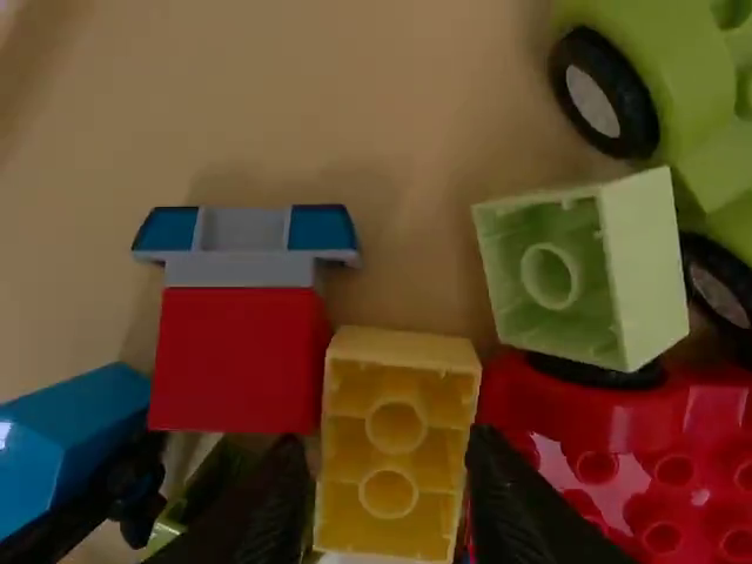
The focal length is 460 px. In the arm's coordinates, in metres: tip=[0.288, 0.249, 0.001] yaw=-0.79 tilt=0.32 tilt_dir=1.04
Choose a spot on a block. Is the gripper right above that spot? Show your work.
Block: pixel (401, 390)
Going straight down, the gripper lands at: (388, 452)
Error right in the picture ≈ 0.003 m
Error up in the picture ≈ 0.014 m
Picture right, in the arm's axes = (cos(yaw), sin(yaw)) = (cos(-0.79), sin(-0.79)) = (0.704, -0.710)
Picture up, in the arm's axes = (-sin(yaw), cos(yaw)) = (0.710, 0.704)
Move = error right × picture right + error up × picture up = 0.003 × (0.704, -0.710) + 0.014 × (0.710, 0.704) = (0.012, 0.008) m
Target = tip + move = (0.288, 0.249) + (0.012, 0.008) = (0.300, 0.257) m
Length of the move = √(0.012² + 0.008²) = 0.014 m
Lined up (within 0.02 m)? 0.014 < 0.02, so yes
